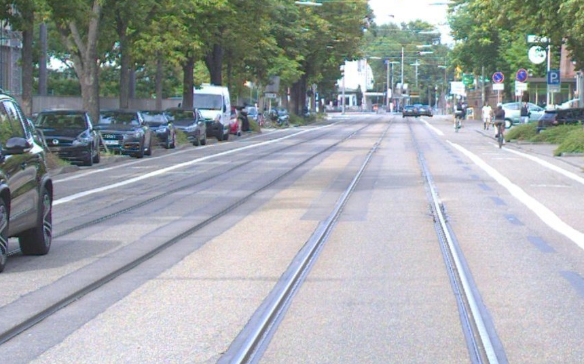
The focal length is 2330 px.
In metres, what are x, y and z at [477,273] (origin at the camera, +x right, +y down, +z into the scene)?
(1.70, 0.84, 21.36)

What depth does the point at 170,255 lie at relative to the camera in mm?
23193

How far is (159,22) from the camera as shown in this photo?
75.0 m

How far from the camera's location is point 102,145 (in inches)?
2360

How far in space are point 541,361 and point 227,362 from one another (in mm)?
1880

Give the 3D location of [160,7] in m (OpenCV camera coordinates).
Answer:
(-4.25, -5.60, 75.26)

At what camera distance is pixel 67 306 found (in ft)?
56.8

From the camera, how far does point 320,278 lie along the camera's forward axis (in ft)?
66.5

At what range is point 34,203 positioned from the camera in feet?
70.8

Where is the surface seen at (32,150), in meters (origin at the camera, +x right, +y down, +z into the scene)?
(-2.43, -0.30, 22.01)

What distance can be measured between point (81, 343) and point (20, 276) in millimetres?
5521

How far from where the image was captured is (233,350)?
46.7ft

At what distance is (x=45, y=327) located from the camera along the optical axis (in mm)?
15927

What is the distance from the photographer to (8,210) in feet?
69.1

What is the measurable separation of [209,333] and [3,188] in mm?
6143
